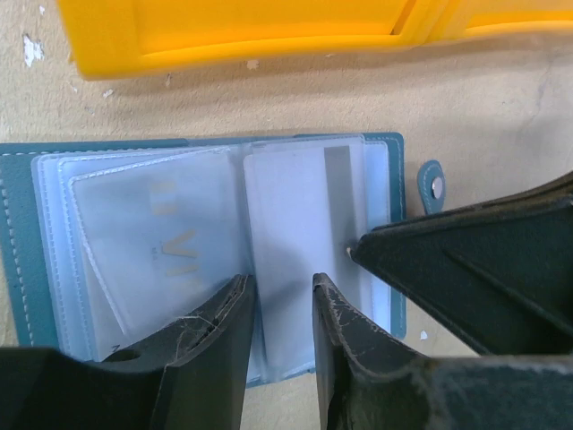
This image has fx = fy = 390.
<question>In this picture, how far from the camera is the spot at <395, 217>?</question>
<answer>18.7 cm, roughly.</answer>
<question>In this picture, how far from the camera is the spot at <525, 79>?</question>
<answer>22.1 cm, roughly.</answer>
<question>In this picture, how far from the camera is the spot at <107, 269>?</question>
<answer>13.5 cm, roughly.</answer>
<question>In this picture, how far from the camera is the spot at <22, 241>?</question>
<answer>12.3 cm, roughly.</answer>
<question>In this picture, how far from the camera is the spot at <568, 55>?</question>
<answer>23.7 cm, roughly.</answer>
<question>In this picture, how far from the camera is the spot at <166, 68>?</question>
<answer>10.8 cm, roughly.</answer>
<question>need distance the spot at <568, 55> to the spot at <107, 269></question>
<answer>It's about 28.9 cm.</answer>
<question>So how far away from us is the spot at <152, 139> in this picture?</question>
<answer>Somewhere near 13.6 cm.</answer>
